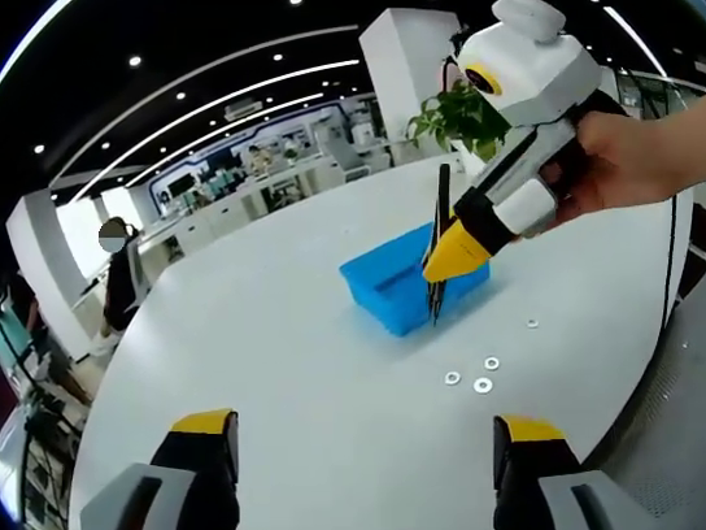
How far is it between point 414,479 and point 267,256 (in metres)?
0.582

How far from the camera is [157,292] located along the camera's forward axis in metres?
0.729

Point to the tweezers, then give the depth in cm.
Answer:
(443, 195), 16.4 cm

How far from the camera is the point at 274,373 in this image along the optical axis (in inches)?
11.74

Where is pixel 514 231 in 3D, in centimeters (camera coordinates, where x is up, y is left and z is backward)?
(1.9, -8.8, -13.0)

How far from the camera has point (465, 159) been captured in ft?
2.440

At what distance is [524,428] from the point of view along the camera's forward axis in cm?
7.5

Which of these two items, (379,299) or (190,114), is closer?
(379,299)

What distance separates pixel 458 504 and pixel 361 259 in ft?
0.998

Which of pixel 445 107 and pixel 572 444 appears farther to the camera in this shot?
pixel 445 107

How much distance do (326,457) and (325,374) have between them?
9.8 centimetres

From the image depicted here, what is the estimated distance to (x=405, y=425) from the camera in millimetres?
199

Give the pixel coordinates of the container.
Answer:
[386,286]

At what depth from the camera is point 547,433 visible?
0.221ft

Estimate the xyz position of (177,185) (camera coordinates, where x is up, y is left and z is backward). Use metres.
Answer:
(1.533, 3.294, -4.212)

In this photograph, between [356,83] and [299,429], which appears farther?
[356,83]

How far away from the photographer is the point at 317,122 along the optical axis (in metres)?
4.884

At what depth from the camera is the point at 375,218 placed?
64.7 centimetres

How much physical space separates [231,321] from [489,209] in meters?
0.431
